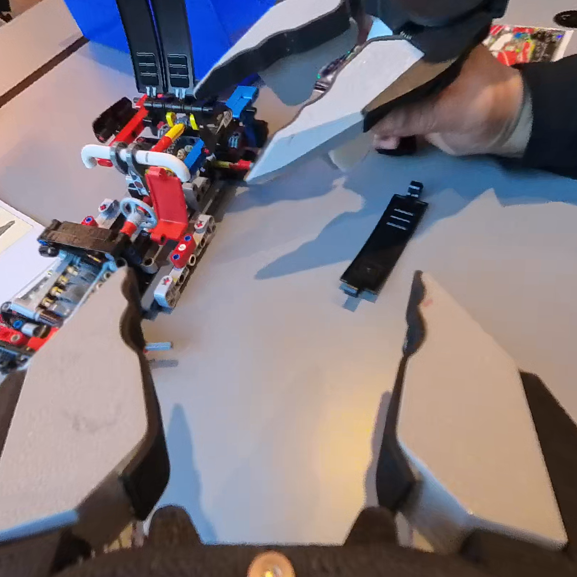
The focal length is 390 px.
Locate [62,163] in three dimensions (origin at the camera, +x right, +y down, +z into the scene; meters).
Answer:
(-0.205, -0.112, 0.354)

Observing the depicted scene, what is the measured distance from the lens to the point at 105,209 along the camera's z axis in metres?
0.287

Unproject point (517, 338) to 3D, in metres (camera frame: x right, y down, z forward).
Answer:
(0.124, 0.028, 0.217)

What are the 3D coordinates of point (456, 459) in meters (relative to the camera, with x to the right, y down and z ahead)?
(0.029, 0.030, 0.068)

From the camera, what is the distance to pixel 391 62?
7.76 inches

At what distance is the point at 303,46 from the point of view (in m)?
0.230

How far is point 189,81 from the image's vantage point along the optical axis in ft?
0.915

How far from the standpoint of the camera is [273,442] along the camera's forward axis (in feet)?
0.645

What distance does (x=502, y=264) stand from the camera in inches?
9.66

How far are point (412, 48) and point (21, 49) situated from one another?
538 millimetres

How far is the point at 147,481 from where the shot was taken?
0.229 ft

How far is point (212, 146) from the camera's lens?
25.5 centimetres

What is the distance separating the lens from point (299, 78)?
25.6 centimetres
